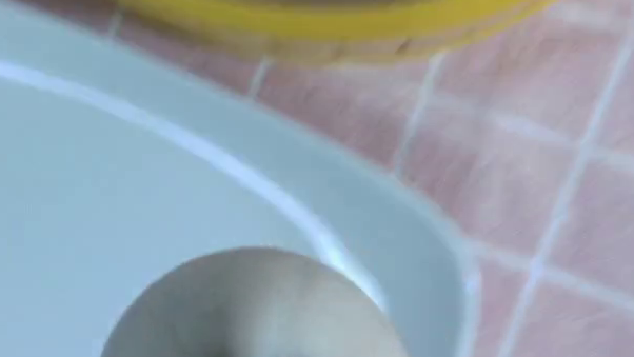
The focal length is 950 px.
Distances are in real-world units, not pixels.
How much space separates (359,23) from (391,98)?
2.64 inches

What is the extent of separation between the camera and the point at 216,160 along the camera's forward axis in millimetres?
292

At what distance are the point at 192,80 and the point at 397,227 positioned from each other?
74 millimetres

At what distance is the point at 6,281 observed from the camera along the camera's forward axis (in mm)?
298

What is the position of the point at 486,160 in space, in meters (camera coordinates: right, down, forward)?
(0.050, -0.005, 0.294)

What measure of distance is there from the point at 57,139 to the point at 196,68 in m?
0.050

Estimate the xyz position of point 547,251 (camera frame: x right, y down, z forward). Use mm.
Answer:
(68, 22, 292)

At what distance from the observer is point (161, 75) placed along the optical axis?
11.13 inches

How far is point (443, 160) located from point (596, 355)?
7.2 centimetres

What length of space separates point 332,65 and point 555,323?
0.334 feet

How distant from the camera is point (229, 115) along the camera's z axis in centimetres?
28.3

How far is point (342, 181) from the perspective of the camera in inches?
10.99

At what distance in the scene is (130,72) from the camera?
0.286 metres

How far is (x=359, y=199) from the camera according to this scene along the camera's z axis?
0.279 metres

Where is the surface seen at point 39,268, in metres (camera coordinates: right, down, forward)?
(-0.088, 0.029, 0.298)

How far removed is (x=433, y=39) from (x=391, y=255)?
6.6 cm

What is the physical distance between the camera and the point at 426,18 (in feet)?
0.758

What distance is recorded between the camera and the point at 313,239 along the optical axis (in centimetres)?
28.9
